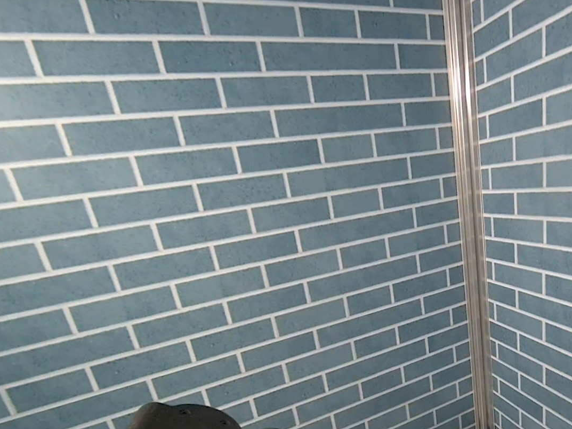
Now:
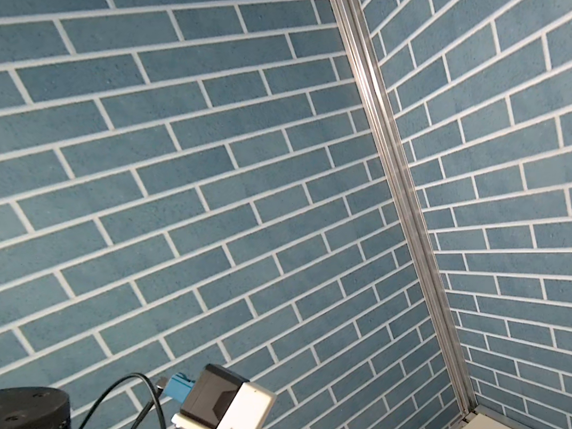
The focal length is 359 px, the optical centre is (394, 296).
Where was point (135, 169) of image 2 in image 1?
[236, 147]
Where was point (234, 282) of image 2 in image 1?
[297, 266]
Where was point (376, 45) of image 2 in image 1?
[478, 70]
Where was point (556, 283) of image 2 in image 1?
out of view
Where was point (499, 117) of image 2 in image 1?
out of view
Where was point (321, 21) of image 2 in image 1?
[431, 37]
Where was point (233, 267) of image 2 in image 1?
[299, 252]
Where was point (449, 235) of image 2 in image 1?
[506, 268]
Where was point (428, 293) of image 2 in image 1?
[472, 317]
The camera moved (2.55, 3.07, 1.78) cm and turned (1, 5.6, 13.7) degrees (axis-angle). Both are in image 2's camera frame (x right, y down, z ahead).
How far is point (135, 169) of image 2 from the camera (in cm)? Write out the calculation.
Same point in image 1: (236, 147)
Lens distortion: small, but non-square pixels can throw off triangulation
Estimated depth ≈ 46.6 cm
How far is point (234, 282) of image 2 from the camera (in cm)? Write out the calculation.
Same point in image 1: (297, 266)
Lens distortion: small
Without the rotation = (297, 266) rotated by (-1, -5.6, -13.7) degrees = (255, 300)
Shift in x = 255 - 234 = 21 px
Pixels from centre = 255 - 394 = -139 px
Depth = (focal length × move right - pixels from centre × move ahead) / shift = (359 × 2.55 - (-139) × 1.78) / 21 = (915.45 - (-247.42)) / 21 = 1162.87 / 21 = 55.4 cm
